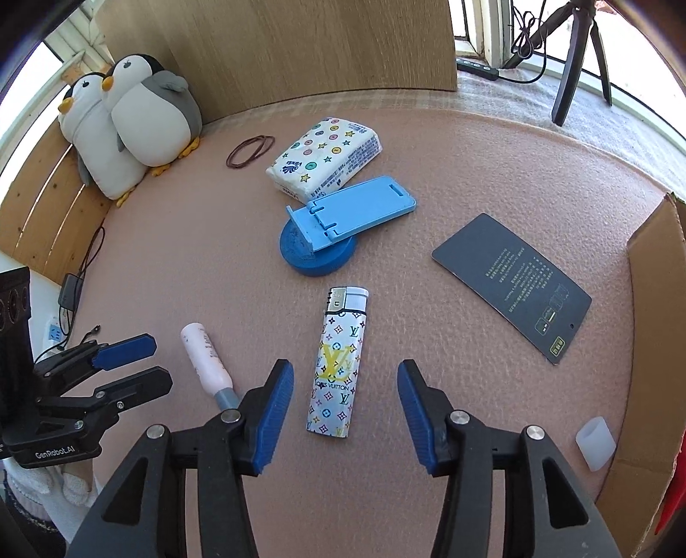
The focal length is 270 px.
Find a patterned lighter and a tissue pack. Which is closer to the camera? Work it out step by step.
Patterned lighter: pixel (339, 365), depth ≈ 13.5 cm
Tissue pack: pixel (326, 157), depth ≈ 16.4 cm
Depths: 13.5 < 16.4
Closer to the camera: patterned lighter
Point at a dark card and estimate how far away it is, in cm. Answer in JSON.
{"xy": [512, 286], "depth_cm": 12.9}
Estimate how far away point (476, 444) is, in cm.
6.1
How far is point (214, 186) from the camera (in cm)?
24.1
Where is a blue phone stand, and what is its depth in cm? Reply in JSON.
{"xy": [330, 232], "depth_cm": 14.9}
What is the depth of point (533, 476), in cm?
4.5
